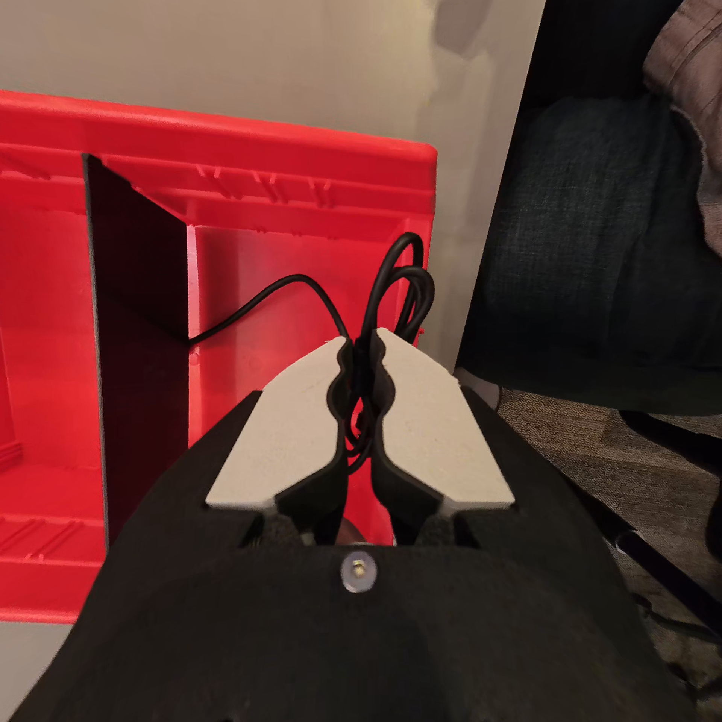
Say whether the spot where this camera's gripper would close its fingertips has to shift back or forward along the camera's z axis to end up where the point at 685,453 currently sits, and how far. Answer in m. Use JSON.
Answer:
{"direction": "forward", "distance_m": 0.223}

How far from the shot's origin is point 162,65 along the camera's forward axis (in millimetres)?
185

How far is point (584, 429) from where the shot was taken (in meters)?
0.990

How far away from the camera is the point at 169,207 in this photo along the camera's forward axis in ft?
0.550

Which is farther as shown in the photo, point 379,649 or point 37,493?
point 37,493

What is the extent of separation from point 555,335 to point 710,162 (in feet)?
0.472

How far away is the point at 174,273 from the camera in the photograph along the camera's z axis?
0.180m

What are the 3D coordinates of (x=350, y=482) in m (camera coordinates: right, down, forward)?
(-0.008, 0.091, 0.227)

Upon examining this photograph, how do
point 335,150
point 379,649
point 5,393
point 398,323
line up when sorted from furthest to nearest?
point 5,393 → point 398,323 → point 335,150 → point 379,649

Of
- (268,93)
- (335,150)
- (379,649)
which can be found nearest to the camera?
(379,649)

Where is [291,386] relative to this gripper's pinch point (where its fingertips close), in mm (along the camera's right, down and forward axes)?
(-22, 18, -48)

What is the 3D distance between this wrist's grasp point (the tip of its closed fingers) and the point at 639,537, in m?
0.450

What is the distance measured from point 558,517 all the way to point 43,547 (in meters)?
0.253

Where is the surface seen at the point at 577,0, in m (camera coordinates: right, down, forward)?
(0.169, -0.281, 0.237)

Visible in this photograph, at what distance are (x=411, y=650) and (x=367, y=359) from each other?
10.0cm

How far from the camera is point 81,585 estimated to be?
154 millimetres

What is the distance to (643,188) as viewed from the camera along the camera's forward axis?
0.209 meters

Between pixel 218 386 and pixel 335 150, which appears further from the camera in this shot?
pixel 218 386

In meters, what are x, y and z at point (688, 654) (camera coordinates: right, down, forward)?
(1.242, 1.112, 1.149)

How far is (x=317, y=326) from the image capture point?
214mm

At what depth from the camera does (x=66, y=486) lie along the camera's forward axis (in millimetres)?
210

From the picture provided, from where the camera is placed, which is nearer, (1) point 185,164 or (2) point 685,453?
(1) point 185,164

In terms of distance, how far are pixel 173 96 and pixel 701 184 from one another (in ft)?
1.115

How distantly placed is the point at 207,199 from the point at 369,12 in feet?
0.505

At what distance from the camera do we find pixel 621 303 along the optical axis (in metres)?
0.237

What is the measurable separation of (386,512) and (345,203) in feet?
0.557

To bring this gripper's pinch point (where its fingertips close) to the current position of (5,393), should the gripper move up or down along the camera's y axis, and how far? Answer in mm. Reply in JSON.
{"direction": "down", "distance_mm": 33}
